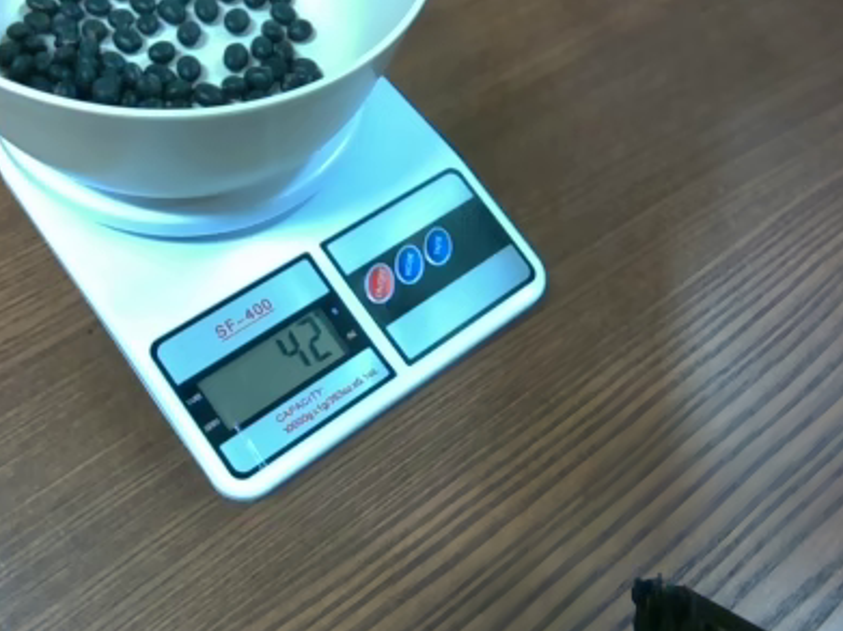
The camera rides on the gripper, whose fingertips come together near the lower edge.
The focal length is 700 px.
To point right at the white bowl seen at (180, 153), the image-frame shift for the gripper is up.
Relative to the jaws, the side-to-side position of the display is 0.3 in left.
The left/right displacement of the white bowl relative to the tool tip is 1.5 in left.
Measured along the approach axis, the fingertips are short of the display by 5.9 in.
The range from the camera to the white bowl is 7.4 in.
